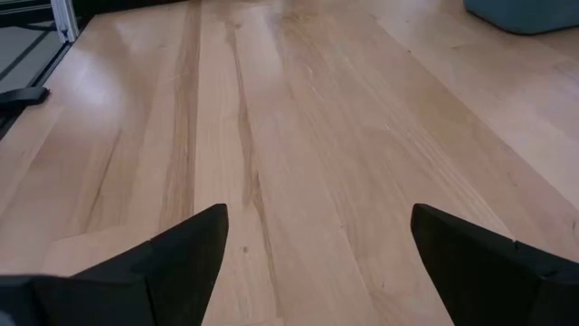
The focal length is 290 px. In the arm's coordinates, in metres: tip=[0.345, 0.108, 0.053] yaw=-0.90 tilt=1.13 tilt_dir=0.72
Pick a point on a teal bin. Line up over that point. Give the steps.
Teal bin: at (526, 17)
Going straight down, the gripper lands at: (323, 285)
Error right in the picture ≈ 0.239 m
Error up in the picture ≈ 0.267 m
Picture right, in the arm's axes = (cos(yaw), sin(yaw)) = (cos(-0.90), sin(-0.90)) = (0.622, -0.783)
Picture up, in the arm's axes = (-sin(yaw), cos(yaw)) = (0.783, 0.622)
Move = error right * picture right + error up * picture up = 0.239 * (0.622, -0.783) + 0.267 * (0.783, 0.622) = (0.358, -0.021) m
New position = tip + move = (0.345, 0.108) + (0.358, -0.021) = (0.703, 0.087) m
Length of the move = sqrt(0.358^2 + (-0.021)^2) = 0.359 m
Lined up before moving (within 0.02 m)? 0.359 >= 0.02, so no
